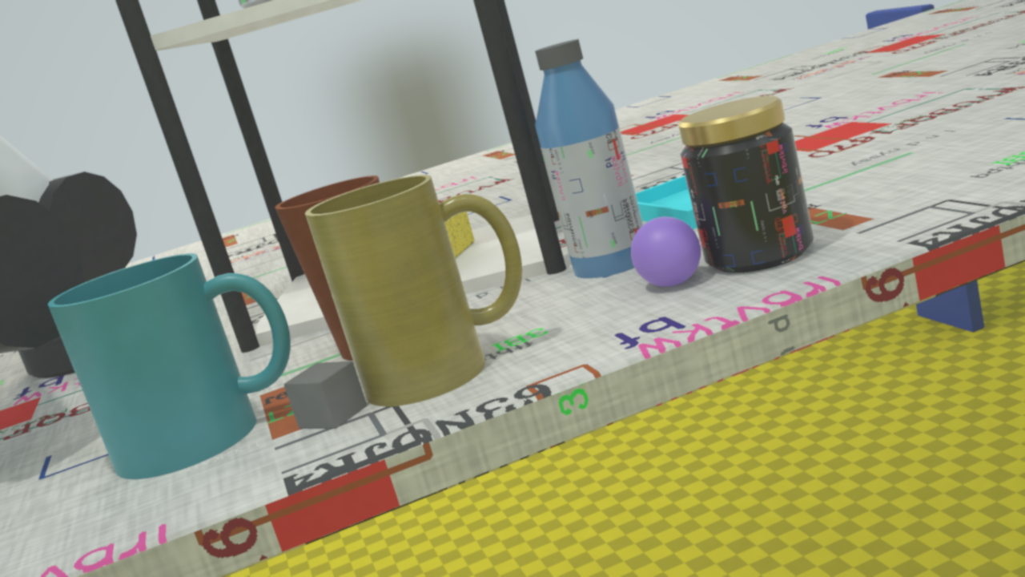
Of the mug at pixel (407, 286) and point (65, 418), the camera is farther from point (65, 418).
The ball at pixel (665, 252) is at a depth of twenty-five inches.
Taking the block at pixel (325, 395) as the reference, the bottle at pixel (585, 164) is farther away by five inches.
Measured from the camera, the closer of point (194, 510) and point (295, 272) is point (194, 510).
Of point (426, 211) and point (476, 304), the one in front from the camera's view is point (426, 211).
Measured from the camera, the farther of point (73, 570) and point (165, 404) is point (165, 404).
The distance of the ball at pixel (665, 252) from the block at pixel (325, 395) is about nine inches.
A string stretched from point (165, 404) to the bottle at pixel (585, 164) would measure twelve inches.
